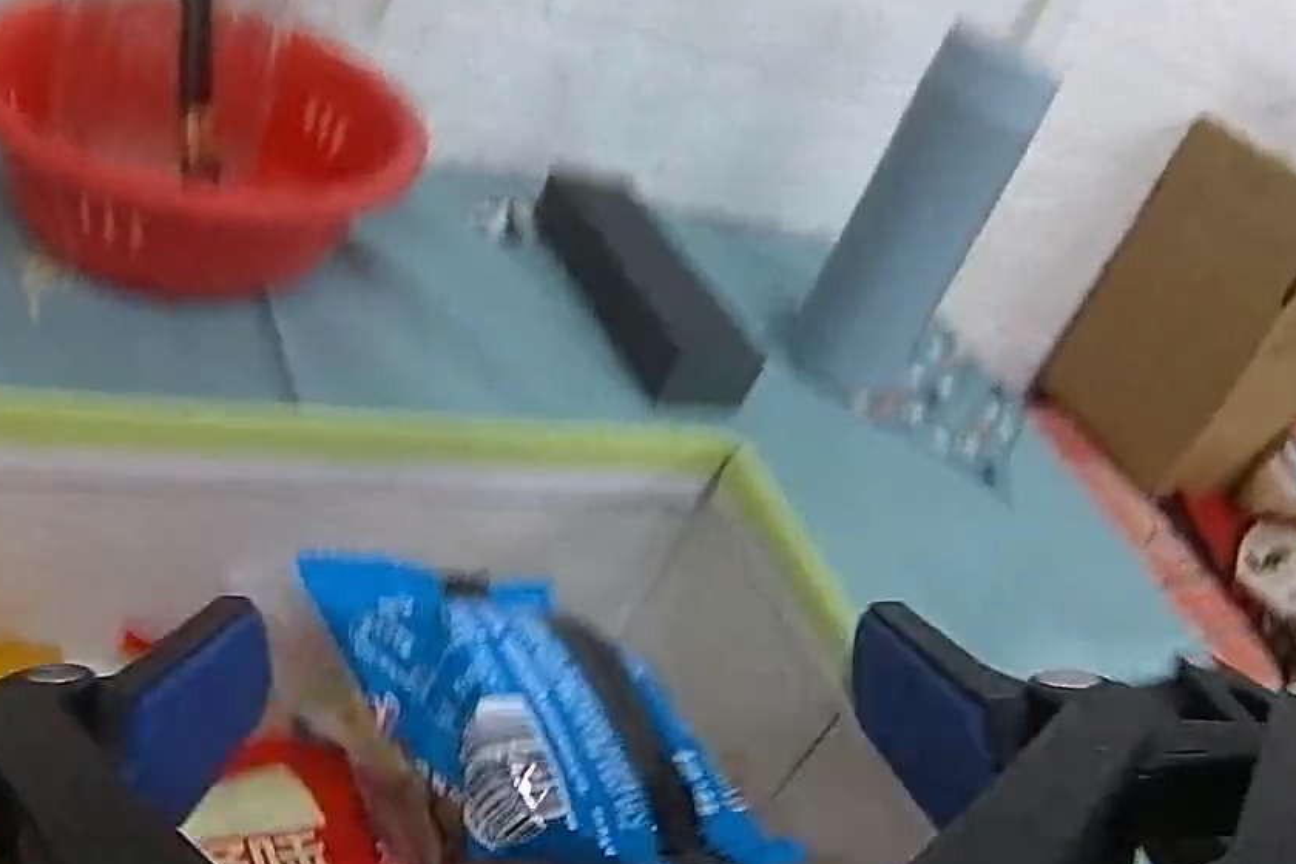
**Which way should I push the grey cylinder @ (978, 107) to get it closer to the blue packet @ (567, 762): right or left, from the camera's view?**
left

**If depth keying removed only the more distant of the grey cylinder @ (978, 107) and the blue packet @ (567, 762), would the blue packet @ (567, 762) disappear from the picture?**
no

**To have a horizontal scan of the image reach the blue packet @ (567, 762) before the grey cylinder @ (978, 107), should it begin at the right or left edge?**
left

